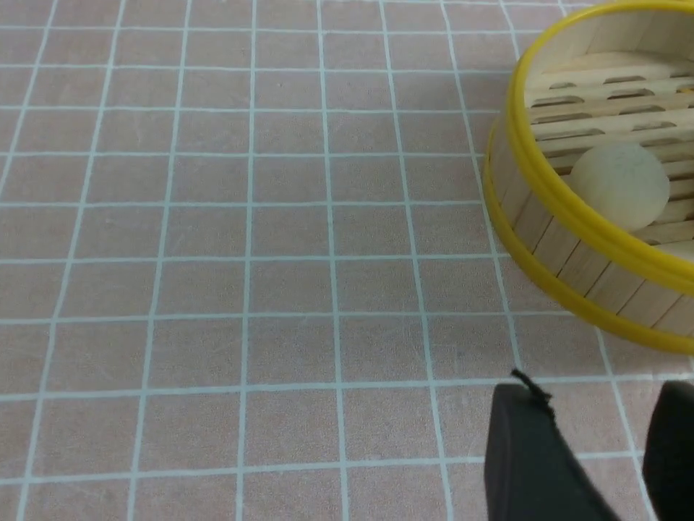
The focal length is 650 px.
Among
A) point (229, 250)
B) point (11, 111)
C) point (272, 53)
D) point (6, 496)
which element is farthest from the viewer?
point (272, 53)

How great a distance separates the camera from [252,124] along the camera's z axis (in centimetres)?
42.7

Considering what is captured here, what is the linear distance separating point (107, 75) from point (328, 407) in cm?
27.7

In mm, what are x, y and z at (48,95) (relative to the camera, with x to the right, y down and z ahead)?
(-195, -107, 428)

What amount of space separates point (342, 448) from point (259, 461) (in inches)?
1.56

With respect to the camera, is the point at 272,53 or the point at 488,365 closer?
the point at 488,365

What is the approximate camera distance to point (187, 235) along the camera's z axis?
14.76 inches

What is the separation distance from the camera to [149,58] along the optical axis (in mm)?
456

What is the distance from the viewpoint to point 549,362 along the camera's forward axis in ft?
1.14

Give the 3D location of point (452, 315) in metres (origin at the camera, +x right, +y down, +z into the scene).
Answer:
(0.058, 0.030, 0.358)

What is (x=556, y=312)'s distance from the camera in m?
0.36

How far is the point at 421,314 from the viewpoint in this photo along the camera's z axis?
1.170 feet

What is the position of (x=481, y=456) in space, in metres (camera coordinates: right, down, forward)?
(0.065, 0.095, 0.315)

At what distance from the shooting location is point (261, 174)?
0.41 m

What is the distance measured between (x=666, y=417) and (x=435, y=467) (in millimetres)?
211

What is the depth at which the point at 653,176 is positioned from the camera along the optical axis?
344 mm

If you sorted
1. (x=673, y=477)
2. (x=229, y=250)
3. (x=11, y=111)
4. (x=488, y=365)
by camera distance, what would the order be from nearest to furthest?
(x=673, y=477) < (x=488, y=365) < (x=229, y=250) < (x=11, y=111)

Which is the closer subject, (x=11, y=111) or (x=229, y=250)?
(x=229, y=250)

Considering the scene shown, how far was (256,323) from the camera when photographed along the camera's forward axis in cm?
34.6

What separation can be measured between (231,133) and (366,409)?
20.3 cm

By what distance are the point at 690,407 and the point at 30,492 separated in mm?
281

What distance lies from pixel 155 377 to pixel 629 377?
0.24 meters

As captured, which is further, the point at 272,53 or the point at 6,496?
the point at 272,53
